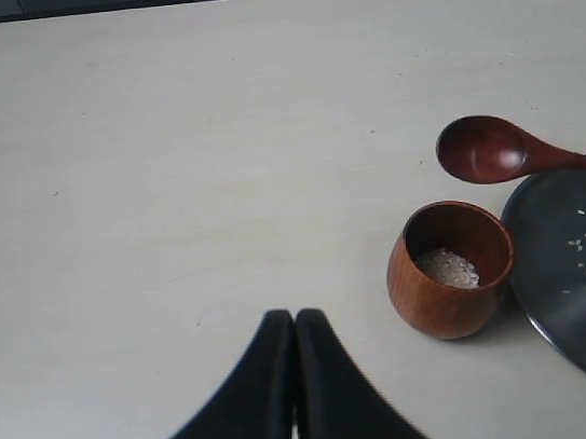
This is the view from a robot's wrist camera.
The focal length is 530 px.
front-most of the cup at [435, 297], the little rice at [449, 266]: cup
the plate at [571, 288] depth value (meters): 0.397
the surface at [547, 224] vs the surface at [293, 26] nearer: surface at [547, 224]
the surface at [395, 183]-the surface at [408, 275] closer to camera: surface at [408, 275]
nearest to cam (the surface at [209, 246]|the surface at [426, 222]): surface at [426, 222]
